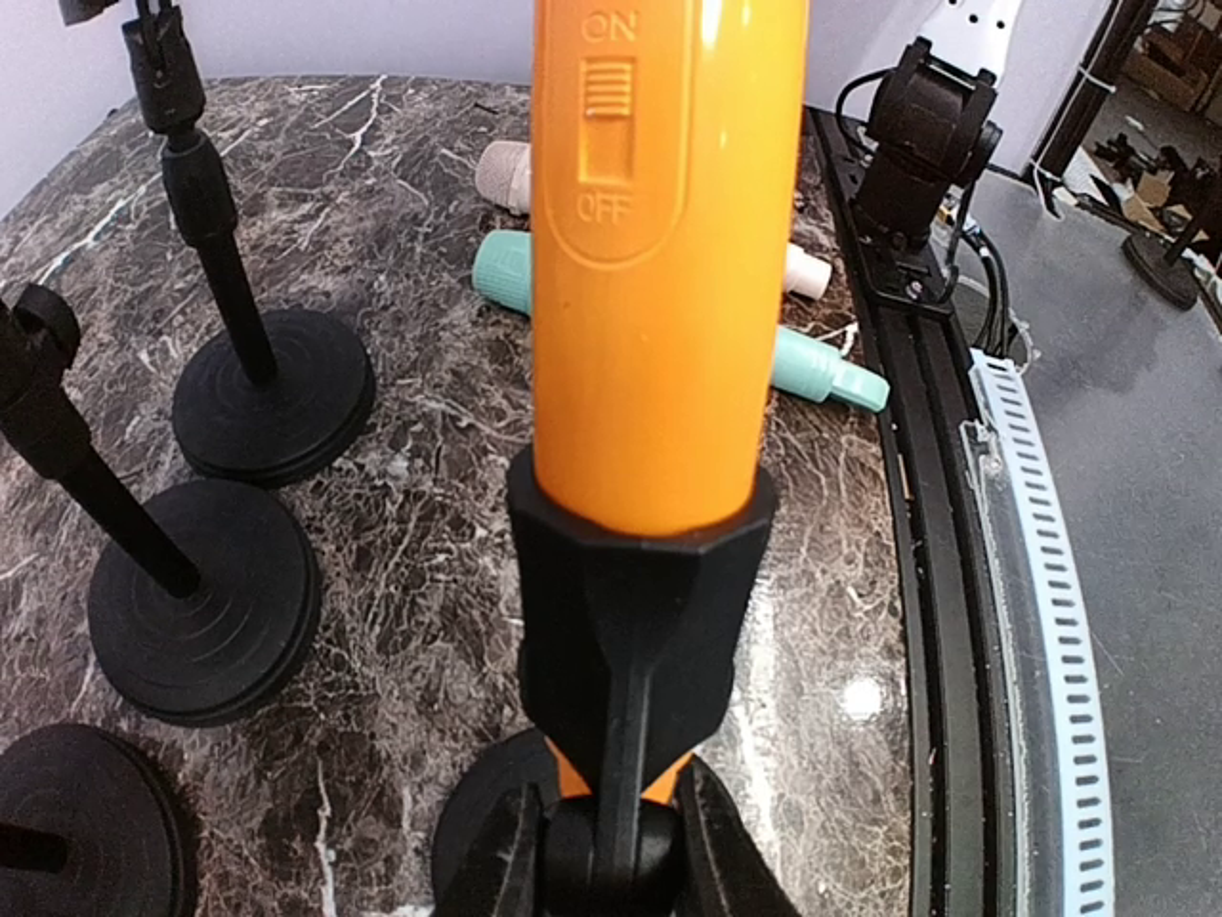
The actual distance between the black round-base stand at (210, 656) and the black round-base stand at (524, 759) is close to 5.0 inches.
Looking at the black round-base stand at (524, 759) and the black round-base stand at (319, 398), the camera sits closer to the black round-base stand at (524, 759).
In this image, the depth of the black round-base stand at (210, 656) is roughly 8.6 inches.
